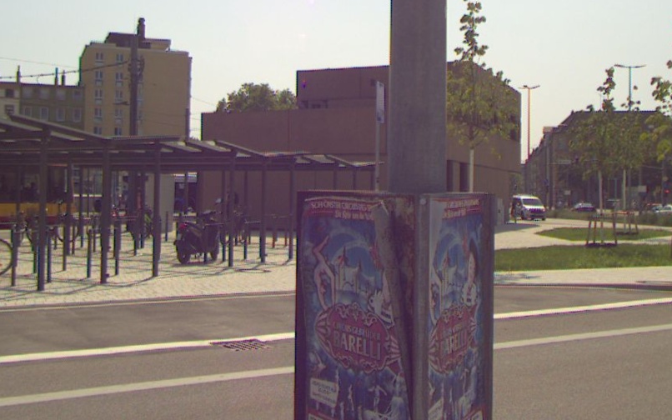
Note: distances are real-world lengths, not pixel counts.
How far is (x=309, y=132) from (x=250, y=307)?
71.1 ft

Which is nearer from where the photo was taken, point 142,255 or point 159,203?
point 142,255

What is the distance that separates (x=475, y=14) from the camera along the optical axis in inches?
715

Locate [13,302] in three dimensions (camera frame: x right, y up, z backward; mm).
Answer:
(-4039, -1116, -10146)

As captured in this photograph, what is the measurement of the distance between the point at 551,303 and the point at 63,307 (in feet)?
20.6

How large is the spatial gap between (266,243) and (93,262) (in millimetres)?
6947

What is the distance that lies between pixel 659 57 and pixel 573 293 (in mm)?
10898

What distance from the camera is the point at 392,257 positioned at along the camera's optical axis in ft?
7.79

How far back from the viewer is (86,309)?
32.7 feet

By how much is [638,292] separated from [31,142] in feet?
33.5

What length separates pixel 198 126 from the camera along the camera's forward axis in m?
33.5

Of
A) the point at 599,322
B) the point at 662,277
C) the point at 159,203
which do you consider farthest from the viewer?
the point at 159,203

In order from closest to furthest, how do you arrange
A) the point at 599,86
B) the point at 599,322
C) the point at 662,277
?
the point at 599,322
the point at 662,277
the point at 599,86

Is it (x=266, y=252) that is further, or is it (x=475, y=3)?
(x=266, y=252)

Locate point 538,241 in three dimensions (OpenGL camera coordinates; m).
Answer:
(6.48, -0.95, -26.89)

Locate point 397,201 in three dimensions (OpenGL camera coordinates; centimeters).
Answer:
(19, 3, -262)

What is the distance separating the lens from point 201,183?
3354 centimetres

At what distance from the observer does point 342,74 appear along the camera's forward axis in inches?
1610

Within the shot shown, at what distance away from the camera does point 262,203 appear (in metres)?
32.5

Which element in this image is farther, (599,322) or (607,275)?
(607,275)

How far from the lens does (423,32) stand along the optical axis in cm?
265

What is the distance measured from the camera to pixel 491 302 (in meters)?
11.1

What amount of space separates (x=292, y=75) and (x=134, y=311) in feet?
109
